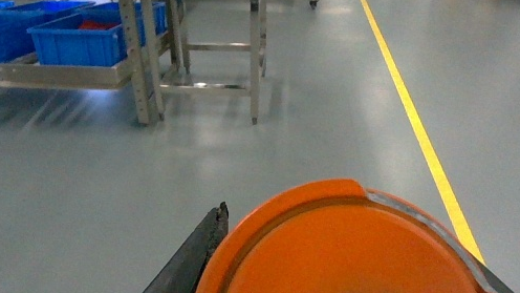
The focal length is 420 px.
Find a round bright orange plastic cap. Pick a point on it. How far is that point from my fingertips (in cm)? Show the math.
Where the fingertips would meet: at (307, 219), depth: about 10.1 cm
Round bright orange plastic cap: at (338, 274), depth: about 6.6 cm
Ahead = object depth - fingertip depth = 6.6 - 10.1 = -3.5 cm
Right of the fingertips: about 0.2 cm
Down from the fingertips: about 0.1 cm
Distance = sqrt(ahead^2 + right^2 + down^2) = sqrt((-3.5)^2 + 0.2^2 + 0.1^2) = 3.5 cm
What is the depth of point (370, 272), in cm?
6.6
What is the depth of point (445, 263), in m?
0.07
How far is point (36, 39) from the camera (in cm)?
174.7
